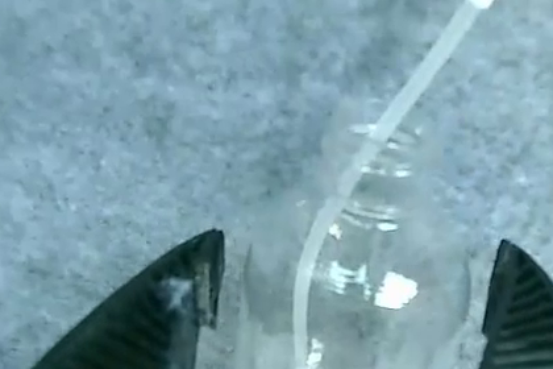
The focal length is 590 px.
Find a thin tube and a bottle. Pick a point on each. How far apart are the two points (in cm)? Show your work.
Thin tube: at (466, 13), depth ≈ 10.5 cm
Bottle: at (402, 294), depth ≈ 12.4 cm
Difference across the image ≈ 5.5 cm
Depth difference = 12.4 − 10.5 = 1.9 cm
Distance = √(difference across the image² + depth difference²) = √(5.5² + 1.9²) = 5.8 cm
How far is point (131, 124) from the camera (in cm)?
12.3
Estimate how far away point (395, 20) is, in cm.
10.7
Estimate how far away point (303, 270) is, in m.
0.124
